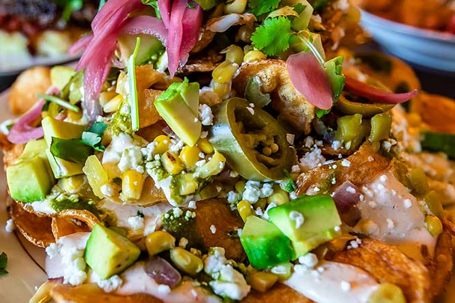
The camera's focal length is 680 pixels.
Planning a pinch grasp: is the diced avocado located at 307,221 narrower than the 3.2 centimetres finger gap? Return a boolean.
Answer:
True
